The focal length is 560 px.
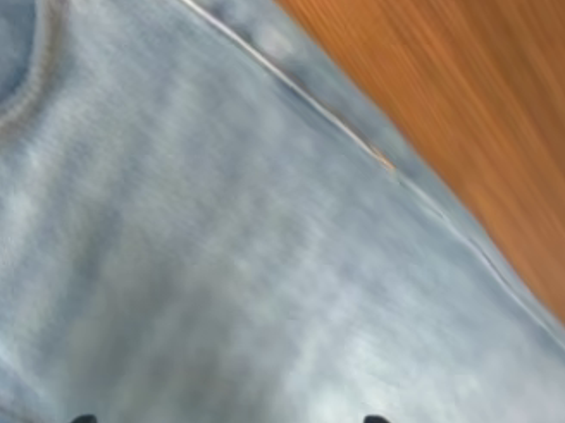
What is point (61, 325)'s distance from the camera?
214mm

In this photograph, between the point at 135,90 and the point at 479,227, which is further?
the point at 479,227

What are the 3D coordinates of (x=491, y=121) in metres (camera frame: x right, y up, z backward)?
(0.093, 0.040, -0.262)

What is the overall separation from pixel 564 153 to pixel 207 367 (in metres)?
0.200

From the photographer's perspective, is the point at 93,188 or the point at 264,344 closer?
the point at 93,188

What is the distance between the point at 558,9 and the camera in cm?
25.6

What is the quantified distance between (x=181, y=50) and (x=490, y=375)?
24.6 centimetres

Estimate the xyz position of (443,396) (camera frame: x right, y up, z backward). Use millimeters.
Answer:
(88, -103, -311)

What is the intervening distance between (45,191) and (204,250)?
6.6cm

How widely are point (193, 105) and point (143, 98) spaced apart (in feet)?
0.061

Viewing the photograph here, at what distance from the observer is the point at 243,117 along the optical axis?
0.216m

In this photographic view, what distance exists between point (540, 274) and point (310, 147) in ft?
0.520

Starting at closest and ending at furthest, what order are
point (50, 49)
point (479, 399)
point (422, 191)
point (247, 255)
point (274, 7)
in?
point (50, 49), point (274, 7), point (247, 255), point (422, 191), point (479, 399)

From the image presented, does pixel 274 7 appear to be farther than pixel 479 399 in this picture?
No

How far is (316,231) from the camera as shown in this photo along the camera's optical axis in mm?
245

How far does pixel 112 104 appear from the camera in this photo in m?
0.196

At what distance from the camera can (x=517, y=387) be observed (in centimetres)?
33.3

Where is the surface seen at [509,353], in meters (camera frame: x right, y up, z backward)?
(0.126, -0.080, -0.320)

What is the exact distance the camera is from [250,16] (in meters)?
0.205

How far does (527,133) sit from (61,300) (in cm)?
22.1

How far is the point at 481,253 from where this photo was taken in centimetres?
28.6

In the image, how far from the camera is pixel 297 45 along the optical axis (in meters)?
0.216

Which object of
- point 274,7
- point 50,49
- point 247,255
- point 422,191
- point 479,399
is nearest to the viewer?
point 50,49
